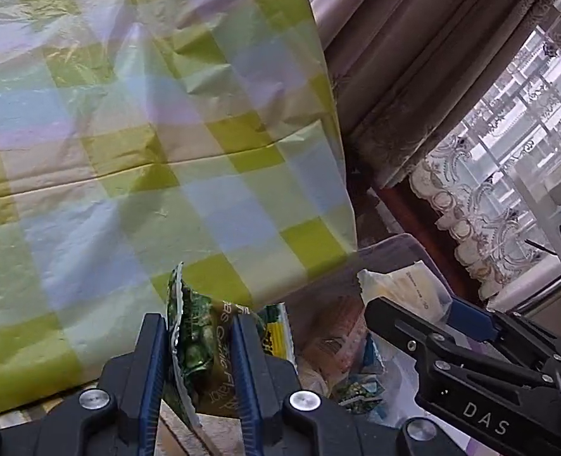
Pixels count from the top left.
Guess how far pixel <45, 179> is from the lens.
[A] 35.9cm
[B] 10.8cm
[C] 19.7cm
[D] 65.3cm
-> [C]
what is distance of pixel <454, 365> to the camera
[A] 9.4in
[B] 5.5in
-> [B]
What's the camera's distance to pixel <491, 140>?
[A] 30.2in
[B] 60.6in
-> [B]
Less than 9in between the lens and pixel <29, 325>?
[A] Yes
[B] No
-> [A]
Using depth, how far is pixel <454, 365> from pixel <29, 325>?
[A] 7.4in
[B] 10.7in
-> [A]
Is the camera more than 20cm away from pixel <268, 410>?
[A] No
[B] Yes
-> [A]
